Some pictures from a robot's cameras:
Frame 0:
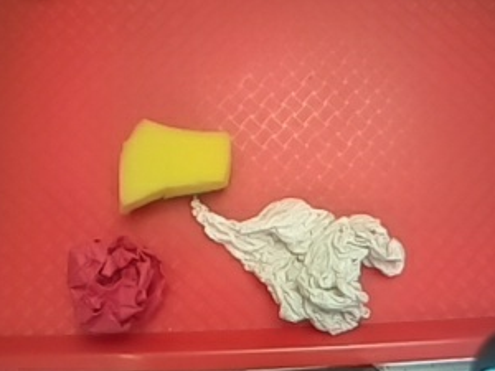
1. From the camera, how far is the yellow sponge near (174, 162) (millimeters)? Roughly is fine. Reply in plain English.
Looks like 268 mm.
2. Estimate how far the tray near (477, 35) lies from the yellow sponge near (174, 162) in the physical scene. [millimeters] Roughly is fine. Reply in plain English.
Roughly 193 mm in a straight line.
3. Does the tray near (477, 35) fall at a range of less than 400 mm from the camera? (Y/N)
Y
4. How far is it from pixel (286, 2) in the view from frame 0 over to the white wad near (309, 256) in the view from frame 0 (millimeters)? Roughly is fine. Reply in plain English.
My estimate is 149 mm.
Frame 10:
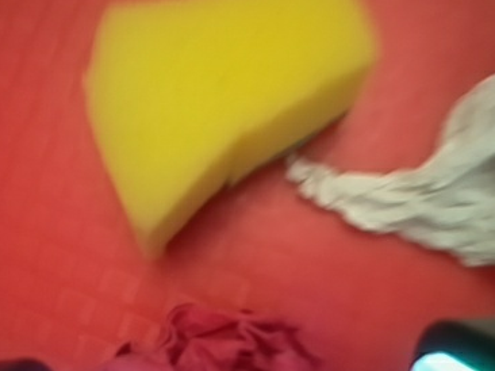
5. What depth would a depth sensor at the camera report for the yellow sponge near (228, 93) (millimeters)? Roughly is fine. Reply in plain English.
Looks like 78 mm.
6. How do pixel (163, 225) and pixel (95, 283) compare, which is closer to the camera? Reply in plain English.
Pixel (163, 225), I think.
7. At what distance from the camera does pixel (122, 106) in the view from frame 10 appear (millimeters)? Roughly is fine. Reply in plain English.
78 mm from the camera.
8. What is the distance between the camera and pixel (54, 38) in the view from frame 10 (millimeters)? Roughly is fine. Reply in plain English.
Close to 116 mm.
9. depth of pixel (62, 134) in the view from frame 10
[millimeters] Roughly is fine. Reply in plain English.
I'd estimate 111 mm.
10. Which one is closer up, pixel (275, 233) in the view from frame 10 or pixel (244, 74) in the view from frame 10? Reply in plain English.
Pixel (244, 74) in the view from frame 10 is closer.
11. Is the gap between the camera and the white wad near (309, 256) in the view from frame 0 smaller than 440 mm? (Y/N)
Y
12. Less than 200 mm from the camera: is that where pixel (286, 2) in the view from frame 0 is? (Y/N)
N
